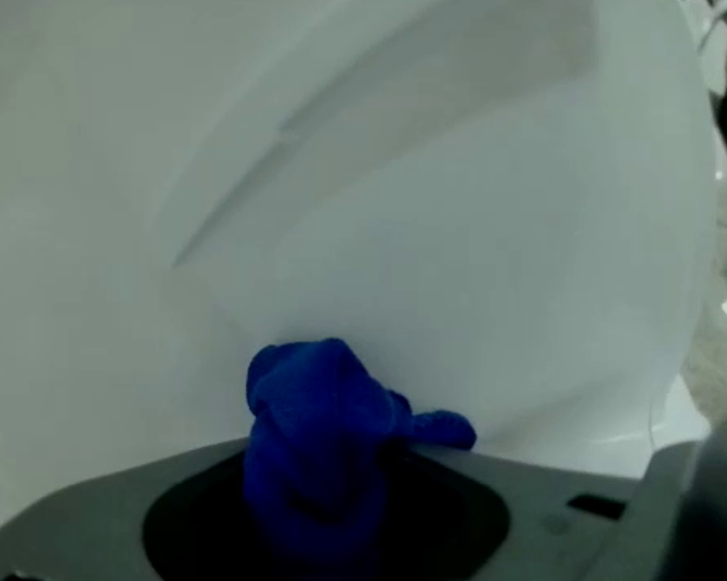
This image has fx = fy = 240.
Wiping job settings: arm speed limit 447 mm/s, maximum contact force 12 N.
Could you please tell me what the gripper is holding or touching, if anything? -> The gripper appears to be holding a bunched blue cloth.
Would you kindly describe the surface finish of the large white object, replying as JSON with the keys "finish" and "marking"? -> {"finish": "smooth and plain", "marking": "a curved, raised or recessed contour"}
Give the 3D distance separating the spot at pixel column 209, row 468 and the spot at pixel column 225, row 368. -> About 45 mm, straight-line.
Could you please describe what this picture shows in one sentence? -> A bunched blue cloth sits at the grey and black gripper in front of a large, smooth white surface with a curved, raised contour.
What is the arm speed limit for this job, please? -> 447 mm/s
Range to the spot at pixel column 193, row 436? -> About 90 mm.
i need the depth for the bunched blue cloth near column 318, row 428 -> 80 mm, roughly.
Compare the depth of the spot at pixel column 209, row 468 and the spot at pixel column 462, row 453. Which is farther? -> The spot at pixel column 462, row 453 is more distant.
